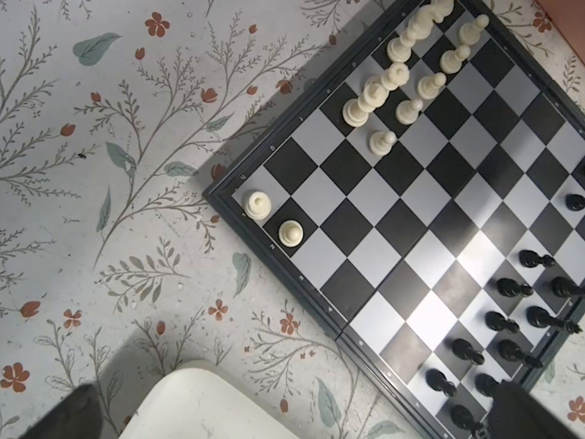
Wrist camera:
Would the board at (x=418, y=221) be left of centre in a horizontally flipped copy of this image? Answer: yes
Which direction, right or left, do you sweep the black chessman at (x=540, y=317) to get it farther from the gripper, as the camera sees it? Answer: right
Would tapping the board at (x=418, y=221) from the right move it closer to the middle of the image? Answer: yes
